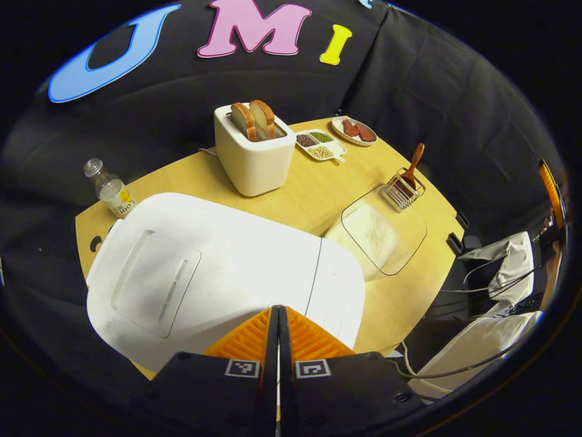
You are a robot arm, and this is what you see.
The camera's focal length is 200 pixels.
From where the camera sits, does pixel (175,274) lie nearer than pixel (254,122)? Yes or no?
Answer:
yes
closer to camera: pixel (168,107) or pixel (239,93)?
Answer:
pixel (168,107)
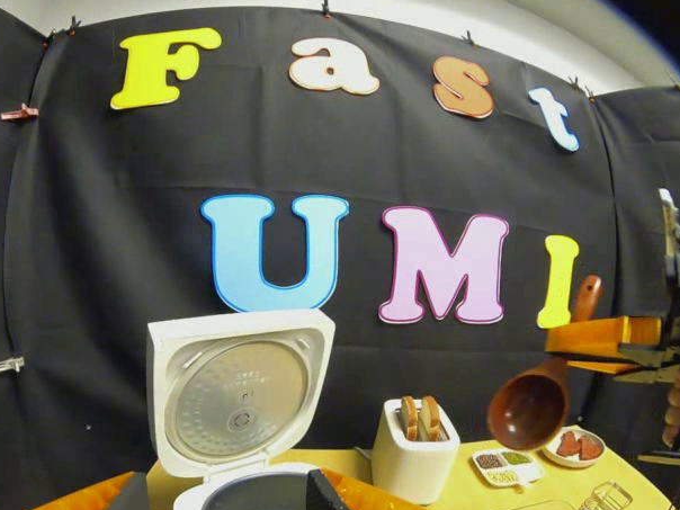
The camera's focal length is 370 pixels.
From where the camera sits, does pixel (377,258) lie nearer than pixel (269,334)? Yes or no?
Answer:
no
